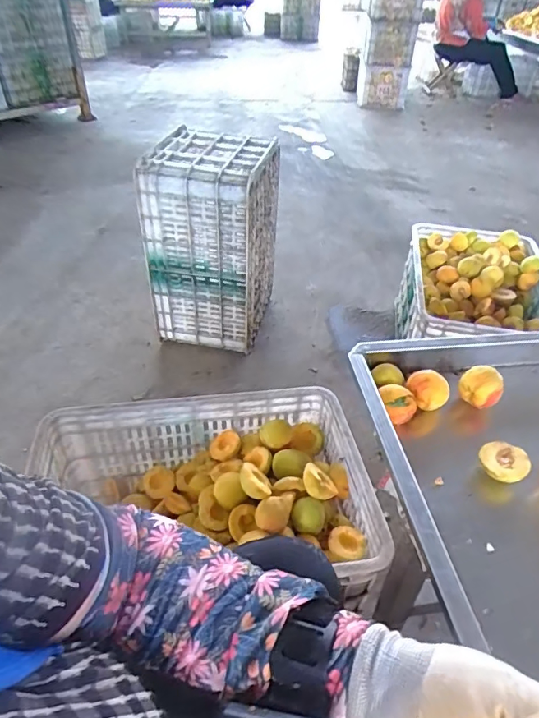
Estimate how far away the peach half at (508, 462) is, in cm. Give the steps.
Opposite edges: (480, 462), (531, 462)
Physical size ~ 6.6 cm
Apparent size = 531 - 480 = 51 px
Focal length ~ 470 px
Distance = focal length * physical size / apparent size = 470 * 6.6 / 51 = 60.8 cm
